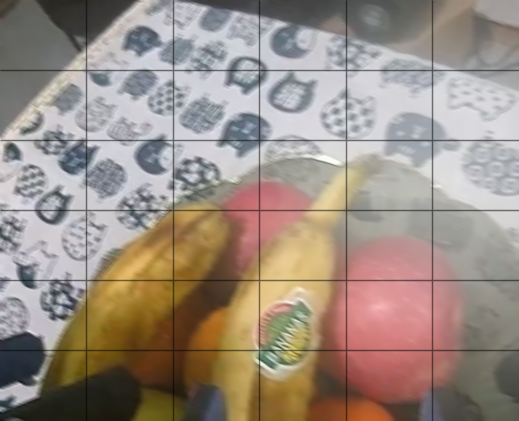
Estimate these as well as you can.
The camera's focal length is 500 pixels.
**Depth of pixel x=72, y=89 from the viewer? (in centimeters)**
47.6 cm

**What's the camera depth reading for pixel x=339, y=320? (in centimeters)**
18.1 cm

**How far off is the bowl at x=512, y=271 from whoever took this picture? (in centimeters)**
18.3 cm

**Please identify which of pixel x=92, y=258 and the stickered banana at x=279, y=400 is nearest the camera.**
the stickered banana at x=279, y=400

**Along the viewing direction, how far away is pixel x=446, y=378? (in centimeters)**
18.0 cm

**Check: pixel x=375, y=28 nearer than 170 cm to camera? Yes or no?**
yes

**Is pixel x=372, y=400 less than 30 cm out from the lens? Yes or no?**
yes

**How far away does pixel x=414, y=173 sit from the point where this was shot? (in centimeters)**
23.0 cm

